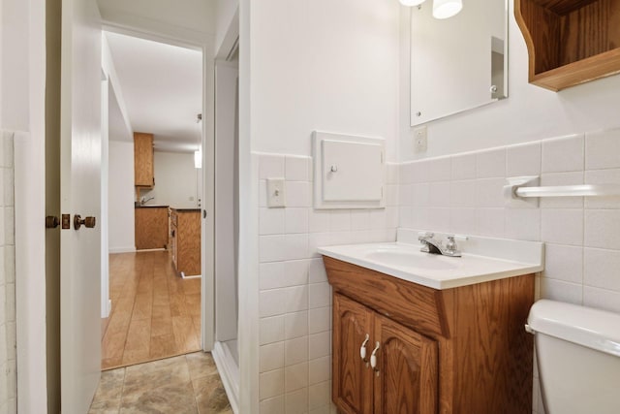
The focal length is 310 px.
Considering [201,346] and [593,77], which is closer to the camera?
[593,77]

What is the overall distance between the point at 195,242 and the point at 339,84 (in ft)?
10.8

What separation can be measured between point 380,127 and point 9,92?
134 cm

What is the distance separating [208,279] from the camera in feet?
6.79

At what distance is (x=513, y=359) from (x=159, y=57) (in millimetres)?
3559

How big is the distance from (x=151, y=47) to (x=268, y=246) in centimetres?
263

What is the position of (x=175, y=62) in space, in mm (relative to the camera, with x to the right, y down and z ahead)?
(-1368, -1471, 3160)

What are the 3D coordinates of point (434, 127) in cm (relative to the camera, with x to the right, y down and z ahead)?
(55, -35, 138)

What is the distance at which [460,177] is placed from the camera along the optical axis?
4.10 ft

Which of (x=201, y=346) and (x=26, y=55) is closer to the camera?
(x=26, y=55)

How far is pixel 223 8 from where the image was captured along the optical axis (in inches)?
71.8

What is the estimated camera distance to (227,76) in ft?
6.84

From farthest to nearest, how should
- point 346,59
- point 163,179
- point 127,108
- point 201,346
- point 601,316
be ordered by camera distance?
point 163,179 > point 127,108 > point 201,346 > point 346,59 > point 601,316

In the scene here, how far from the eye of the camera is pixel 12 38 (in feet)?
2.87

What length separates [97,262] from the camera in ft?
5.45

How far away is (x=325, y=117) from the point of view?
4.46 ft

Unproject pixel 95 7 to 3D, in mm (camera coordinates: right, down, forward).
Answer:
(-1087, -1011, 1570)

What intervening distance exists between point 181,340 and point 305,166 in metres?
1.72

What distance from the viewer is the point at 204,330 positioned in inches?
81.4

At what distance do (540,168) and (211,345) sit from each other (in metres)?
2.06

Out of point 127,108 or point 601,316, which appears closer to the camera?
point 601,316

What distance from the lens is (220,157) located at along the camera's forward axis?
2.10 metres

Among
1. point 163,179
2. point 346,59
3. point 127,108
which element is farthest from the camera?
point 163,179
